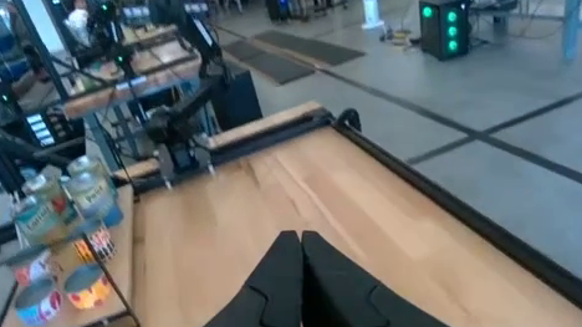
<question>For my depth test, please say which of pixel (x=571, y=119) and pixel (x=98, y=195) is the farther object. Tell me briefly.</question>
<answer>When pixel (x=571, y=119) and pixel (x=98, y=195) are compared by camera distance, the farther is pixel (x=571, y=119).</answer>
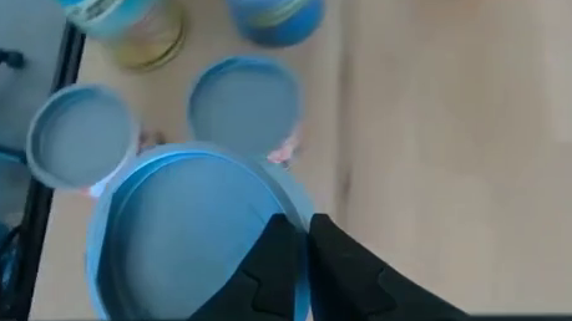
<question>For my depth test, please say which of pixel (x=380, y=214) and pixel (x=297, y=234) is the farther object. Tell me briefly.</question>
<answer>When pixel (x=380, y=214) and pixel (x=297, y=234) are compared by camera distance, the farther is pixel (x=380, y=214).</answer>
